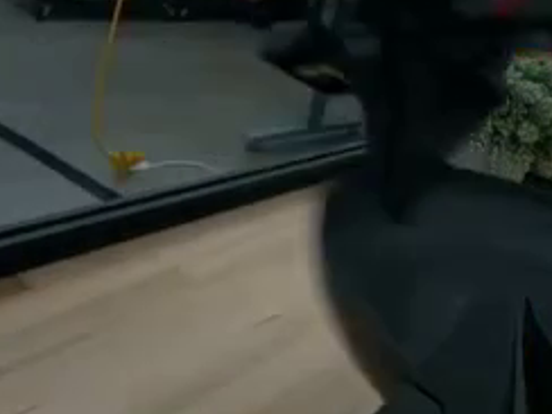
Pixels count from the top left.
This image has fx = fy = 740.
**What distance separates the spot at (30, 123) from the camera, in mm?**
2999 mm

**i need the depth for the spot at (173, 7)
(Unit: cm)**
492 cm

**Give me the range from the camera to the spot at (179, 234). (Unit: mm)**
506 mm

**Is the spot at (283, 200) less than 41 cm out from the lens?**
no

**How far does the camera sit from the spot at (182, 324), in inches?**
16 in

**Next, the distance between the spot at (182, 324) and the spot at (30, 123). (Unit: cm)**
274 cm

